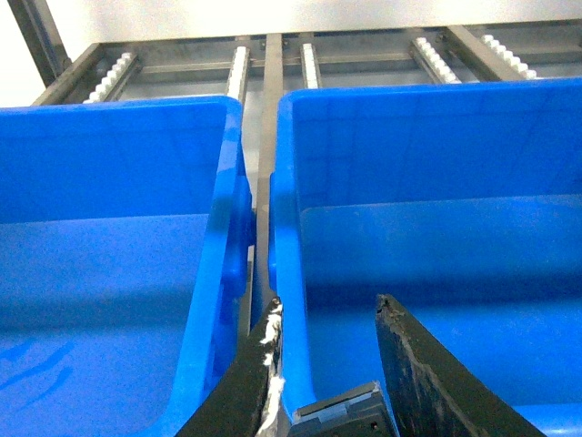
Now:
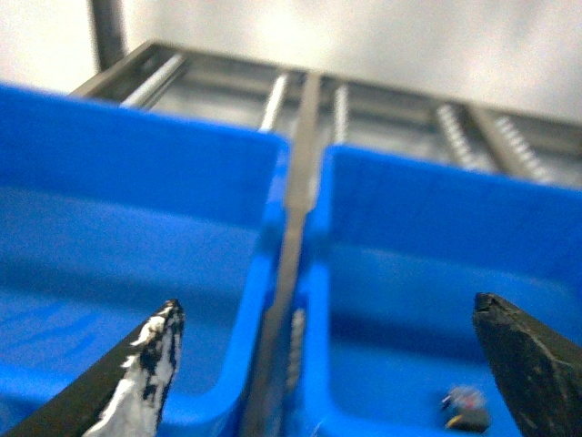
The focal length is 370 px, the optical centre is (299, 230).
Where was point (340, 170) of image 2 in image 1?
[305, 121]
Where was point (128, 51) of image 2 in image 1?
[74, 57]
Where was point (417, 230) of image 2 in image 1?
[411, 171]
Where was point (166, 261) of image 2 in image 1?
[141, 267]
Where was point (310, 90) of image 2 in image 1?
[272, 53]
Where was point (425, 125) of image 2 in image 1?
[405, 63]
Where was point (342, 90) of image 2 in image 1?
[307, 46]
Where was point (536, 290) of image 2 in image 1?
[562, 209]
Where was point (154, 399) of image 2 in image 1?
on the gripper
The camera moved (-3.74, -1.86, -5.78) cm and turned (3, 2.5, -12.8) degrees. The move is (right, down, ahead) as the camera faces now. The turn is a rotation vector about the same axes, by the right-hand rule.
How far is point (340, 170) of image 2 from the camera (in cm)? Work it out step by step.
Match in image 1: (305, 121)
Lens distortion: small
Without the rotation = (305, 121) rotated by (-3, -2.5, 12.8) degrees = (311, 144)
Shift in x = 311 - 340 = -29 px
Pixels from centre = 311 - 299 = 12 px
Depth = (focal length × move right - pixels from centre × move ahead) / shift = (370 × (-3.74) - 12 × (-5.78)) / (-29) = (-1383.8 - (-69.36)) / (-29) = -1314.44 / (-29) = 45.3 cm
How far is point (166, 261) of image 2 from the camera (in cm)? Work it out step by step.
Match in image 1: (141, 267)
Lens distortion: small
Without the rotation = (141, 267) rotated by (-3, -2.5, 12.8) degrees = (114, 249)
Shift in x = 114 - 166 = -52 px
Pixels from centre = 114 - 299 = -185 px
Depth = (focal length × move right - pixels from centre × move ahead) / shift = (370 × (-3.74) - (-185) × (-5.78)) / (-52) = (-1383.8 - 1069.3) / (-52) = -2453.1 / (-52) = 47.2 cm
